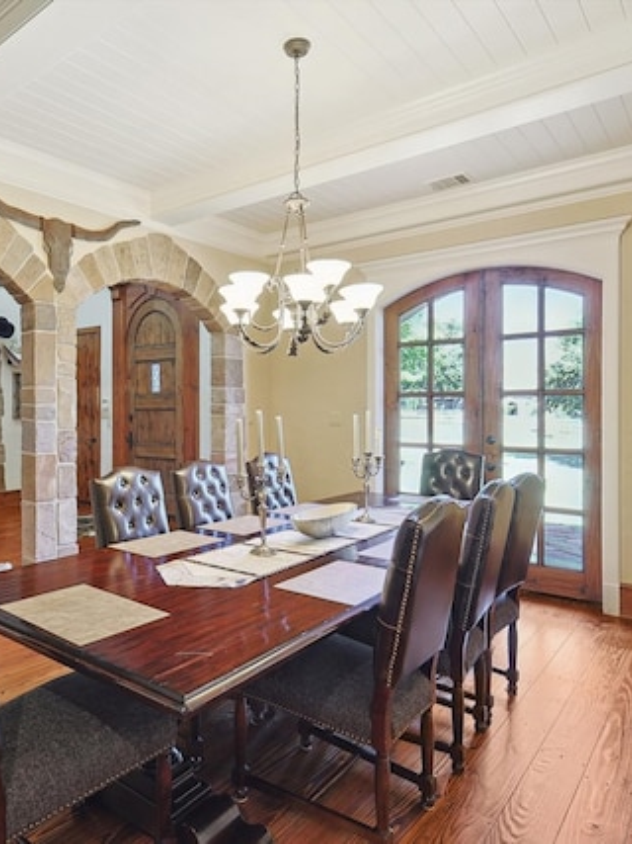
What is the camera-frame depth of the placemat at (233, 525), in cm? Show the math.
Opposite edges: (199, 529), (260, 522)
Physical size across the view: about 28.6 cm
Size in pixels = sqrt((260 - 199)^2 + (529 - 522)^2) = 61 px
Focal length: about 610 px
Depth = focal length * physical size / size in pixels = 610 * 28.6 / 61 = 286.0 cm
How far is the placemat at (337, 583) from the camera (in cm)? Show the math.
Opposite edges: (281, 581), (377, 600)
Physical size across the view: about 31.5 cm
Size in pixels = sqrt((377 - 281)^2 + (600 - 581)^2) = 98 px
Depth = focal length * physical size / size in pixels = 610 * 31.5 / 98 = 196.1 cm
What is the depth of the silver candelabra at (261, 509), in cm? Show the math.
Opposite edges: (250, 462), (262, 556)
Physical size across the view: about 34.6 cm
Size in pixels = sqrt((262 - 250)^2 + (556 - 462)^2) = 95 px
Depth = focal length * physical size / size in pixels = 610 * 34.6 / 95 = 222.2 cm
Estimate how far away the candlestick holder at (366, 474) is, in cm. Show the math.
Opposite edges: (368, 450), (359, 519)
Physical size across the view: about 31.2 cm
Size in pixels = sqrt((368 - 359)^2 + (519 - 450)^2) = 70 px
Depth = focal length * physical size / size in pixels = 610 * 31.2 / 70 = 271.9 cm
